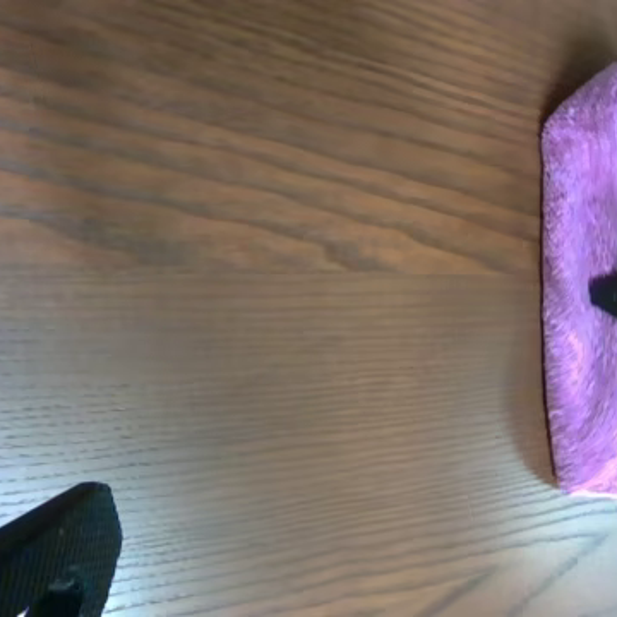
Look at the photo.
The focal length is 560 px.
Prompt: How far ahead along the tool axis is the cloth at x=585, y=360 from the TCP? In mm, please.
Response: Around 213 mm

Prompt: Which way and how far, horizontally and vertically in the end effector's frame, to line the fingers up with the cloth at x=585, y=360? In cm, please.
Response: 13.2 cm right / 10.1 cm down

